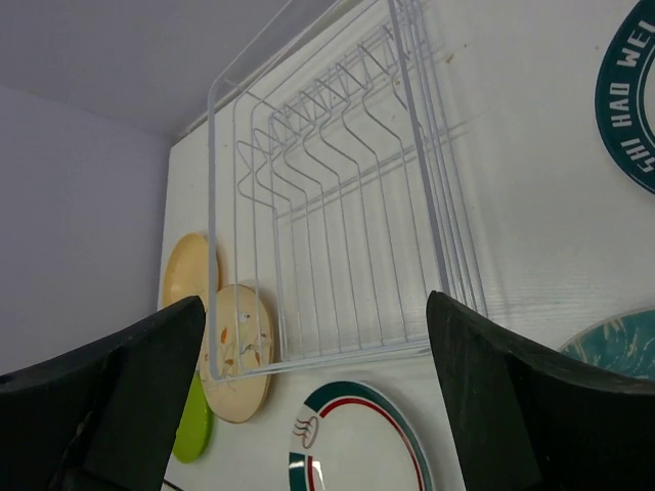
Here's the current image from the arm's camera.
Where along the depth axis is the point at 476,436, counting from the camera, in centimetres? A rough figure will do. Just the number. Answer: 10
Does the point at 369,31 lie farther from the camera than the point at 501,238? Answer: Yes
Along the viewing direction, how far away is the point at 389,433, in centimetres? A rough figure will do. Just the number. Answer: 40
